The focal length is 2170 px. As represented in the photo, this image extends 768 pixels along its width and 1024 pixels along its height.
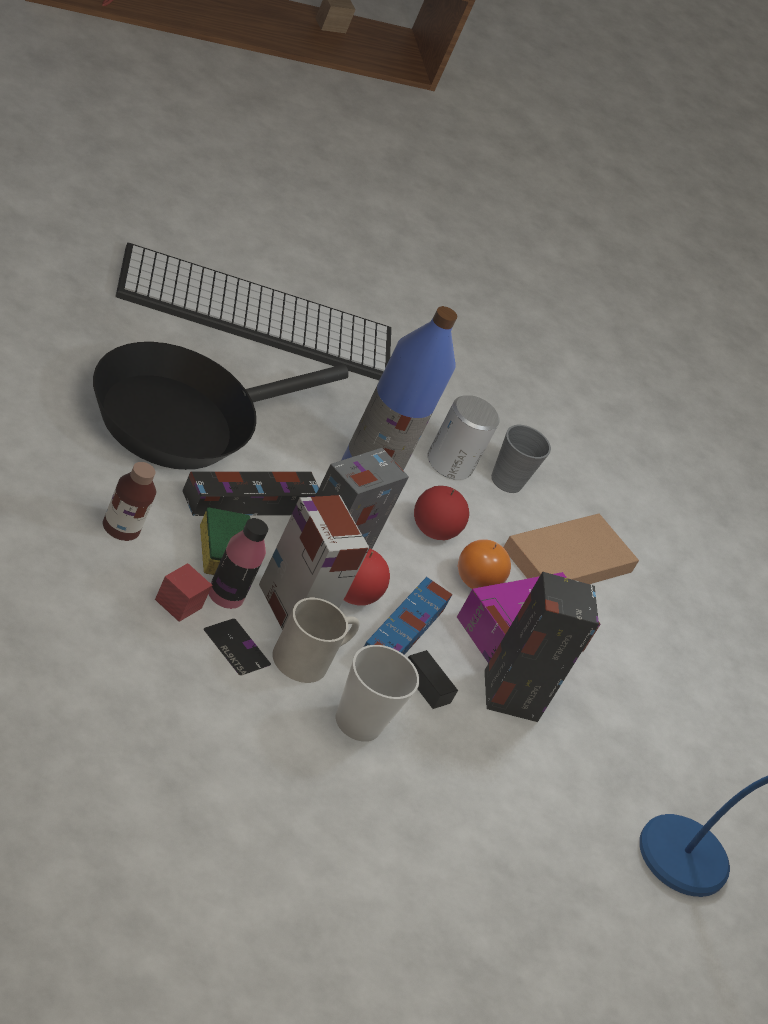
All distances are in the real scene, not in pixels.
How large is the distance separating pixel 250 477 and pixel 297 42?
49.31 inches

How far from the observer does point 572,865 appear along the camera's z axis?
275.6cm

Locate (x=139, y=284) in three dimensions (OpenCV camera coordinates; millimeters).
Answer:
(-367, -341, 3264)

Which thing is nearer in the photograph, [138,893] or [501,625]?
[138,893]

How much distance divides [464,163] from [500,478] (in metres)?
0.87

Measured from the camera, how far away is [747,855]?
288.5cm

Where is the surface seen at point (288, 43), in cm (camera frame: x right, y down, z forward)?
(-17.3, -85.0, 394.7)

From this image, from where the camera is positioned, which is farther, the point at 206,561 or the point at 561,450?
the point at 561,450

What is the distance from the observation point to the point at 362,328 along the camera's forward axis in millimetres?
3390

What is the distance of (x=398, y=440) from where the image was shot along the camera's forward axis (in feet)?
10.06

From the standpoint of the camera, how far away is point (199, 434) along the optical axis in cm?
308.6

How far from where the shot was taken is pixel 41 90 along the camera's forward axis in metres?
3.57

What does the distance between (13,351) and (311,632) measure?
24.30 inches

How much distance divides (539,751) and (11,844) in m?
0.76

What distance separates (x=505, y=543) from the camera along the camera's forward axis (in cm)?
315.0

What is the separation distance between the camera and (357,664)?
2.76m
